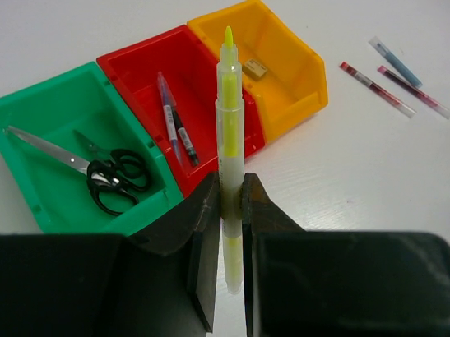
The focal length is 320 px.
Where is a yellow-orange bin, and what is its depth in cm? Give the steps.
Pixel: (285, 74)
Opposite edges: (231, 7), (306, 118)
Size in the image = sqrt((306 - 231)^2 + (118 - 7)^2) = 134 px
Actual size: about 17.9 cm
Depth = focal length * actual size / size in the image = 320 * 17.9 / 134 = 42.7 cm
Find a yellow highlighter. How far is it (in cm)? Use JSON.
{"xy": [229, 102], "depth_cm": 11.3}
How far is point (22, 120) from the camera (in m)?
0.321
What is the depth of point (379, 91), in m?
0.508
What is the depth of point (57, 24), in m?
0.452
